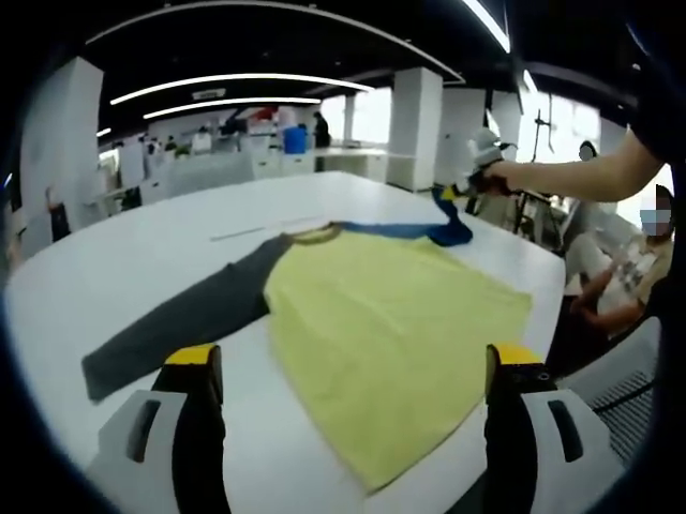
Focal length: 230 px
Operator: depth from camera for the shirt @ column 386, row 321
Roughly is fine.
Robot: 266 mm
Operator: please estimate depth for point column 503, row 110
Roughly is fine.
Robot: 3167 mm
Operator: How far into the scene is point column 426, row 75, counting from the camera? Roughly is fine.
Robot: 3295 mm
Operator: Could you check if point column 516, row 324 is closer to the camera than 130 mm?
Robot: No
